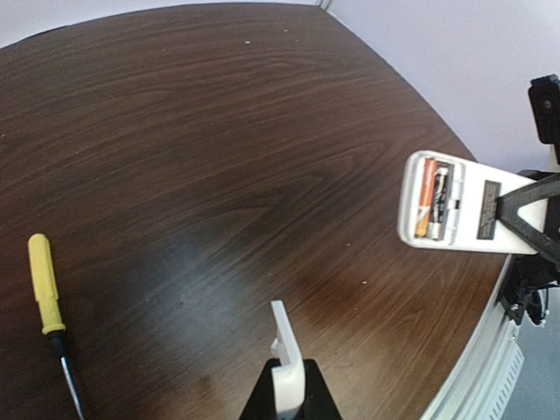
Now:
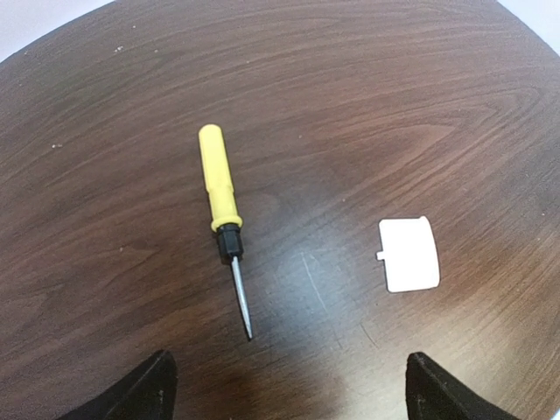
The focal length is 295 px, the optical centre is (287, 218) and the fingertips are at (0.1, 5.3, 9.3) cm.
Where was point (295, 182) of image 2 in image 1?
[107, 285]
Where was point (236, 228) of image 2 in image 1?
[60, 334]
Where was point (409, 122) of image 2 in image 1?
[218, 210]
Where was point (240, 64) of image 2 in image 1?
[70, 155]
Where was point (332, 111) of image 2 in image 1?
[144, 207]
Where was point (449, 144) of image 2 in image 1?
[259, 228]
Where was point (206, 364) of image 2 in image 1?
out of view
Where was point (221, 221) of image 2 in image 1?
[48, 329]
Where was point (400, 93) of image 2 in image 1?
[215, 176]
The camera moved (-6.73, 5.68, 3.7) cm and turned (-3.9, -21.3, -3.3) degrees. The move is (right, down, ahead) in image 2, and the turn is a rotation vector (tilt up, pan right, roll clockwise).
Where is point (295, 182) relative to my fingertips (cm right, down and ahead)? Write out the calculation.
Match in image 1: (107, 285)
Lens distortion: too large to triangulate
Depth ≈ 20.2 cm
Right of the camera = (x - centre x) * depth / focal length = (295 - 287) * 20.2 / 295 = 0.5 cm
Down from the camera = (y - centre y) * depth / focal length = (182 - 218) * 20.2 / 295 = -2.5 cm
From the fingertips = (right, down, depth) - fingertips = (0.5, -2.5, 20.2) - (0.1, 5.3, 9.3) = (0.4, -7.8, 10.9) cm
Would the fingertips close on that exact spot? no
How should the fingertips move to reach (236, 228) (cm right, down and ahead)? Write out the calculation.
Match in image 1: (60, 334)
Lens distortion: too large to triangulate
Depth ≈ 17.3 cm
Right of the camera = (x - centre x) * depth / focal length = (236 - 287) * 17.3 / 295 = -3.0 cm
Down from the camera = (y - centre y) * depth / focal length = (228 - 218) * 17.3 / 295 = 0.6 cm
From the fingertips = (right, down, depth) - fingertips = (-3.0, 0.6, 17.3) - (0.1, 5.3, 9.3) = (-3.1, -4.7, 8.0) cm
Would the fingertips close on that exact spot? no
